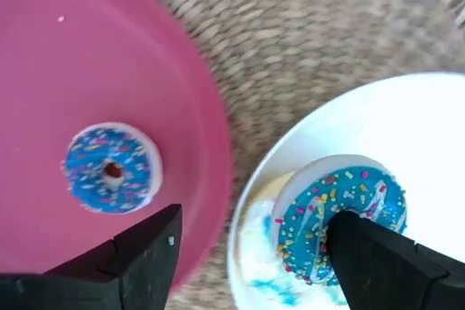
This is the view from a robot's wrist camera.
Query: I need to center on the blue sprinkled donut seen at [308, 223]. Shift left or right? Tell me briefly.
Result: To reach the blue sprinkled donut seen at [308, 223], the hand has to go right.
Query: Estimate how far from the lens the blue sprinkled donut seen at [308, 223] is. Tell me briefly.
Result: The blue sprinkled donut seen at [308, 223] appears at a camera distance of 9.8 cm.
